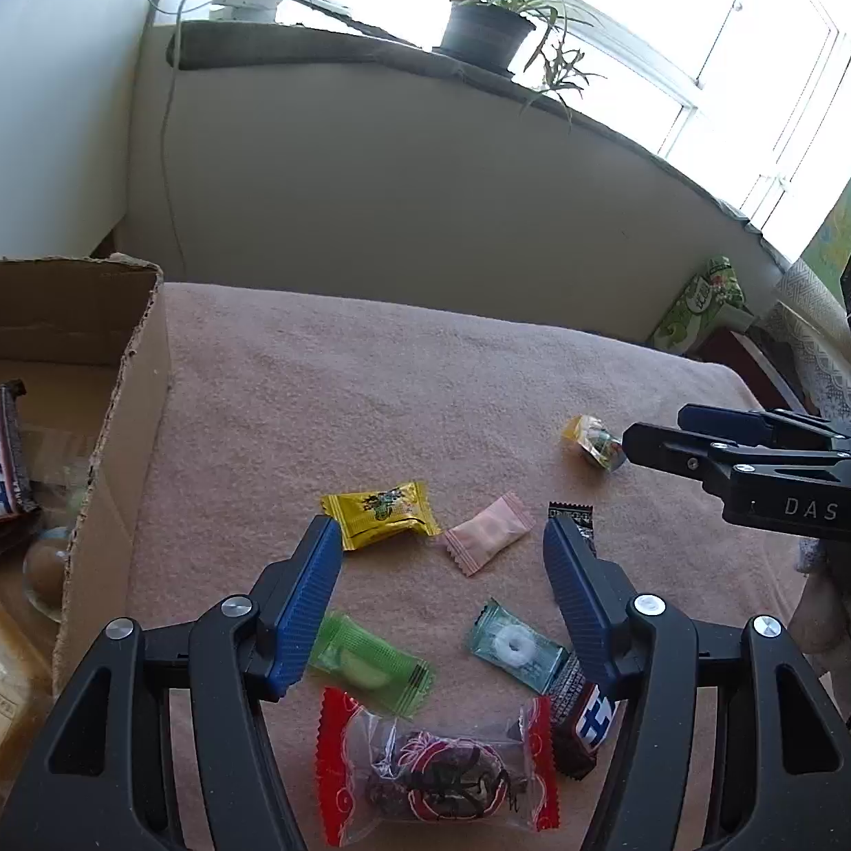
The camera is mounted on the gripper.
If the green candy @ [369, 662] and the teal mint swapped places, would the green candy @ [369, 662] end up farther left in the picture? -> no
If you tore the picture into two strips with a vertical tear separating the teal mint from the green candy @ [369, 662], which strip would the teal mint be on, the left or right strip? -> right
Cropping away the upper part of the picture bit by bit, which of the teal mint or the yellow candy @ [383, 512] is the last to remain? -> the teal mint
